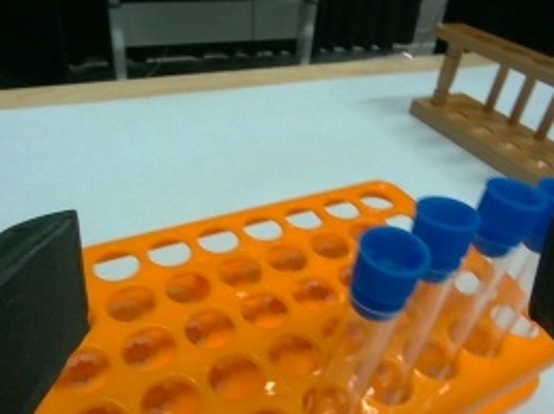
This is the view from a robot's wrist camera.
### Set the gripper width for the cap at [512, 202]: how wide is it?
approx. 1.4 cm

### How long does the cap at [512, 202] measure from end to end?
approx. 2.2 cm

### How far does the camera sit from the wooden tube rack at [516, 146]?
approx. 39.2 cm

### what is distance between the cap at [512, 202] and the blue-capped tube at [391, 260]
approx. 4.0 cm

